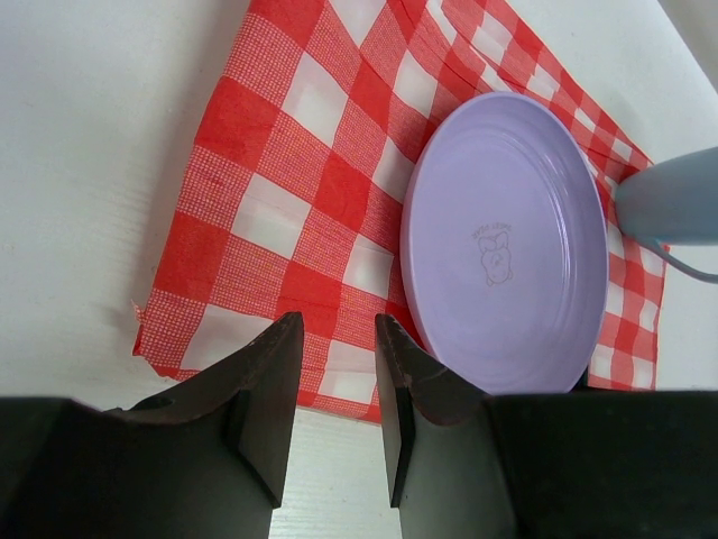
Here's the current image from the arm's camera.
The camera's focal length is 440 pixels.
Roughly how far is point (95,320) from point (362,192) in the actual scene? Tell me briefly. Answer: That's roughly 0.130 metres.
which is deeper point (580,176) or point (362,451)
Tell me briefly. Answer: Point (580,176) is farther.
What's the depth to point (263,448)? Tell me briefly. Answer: 0.092 metres, roughly.
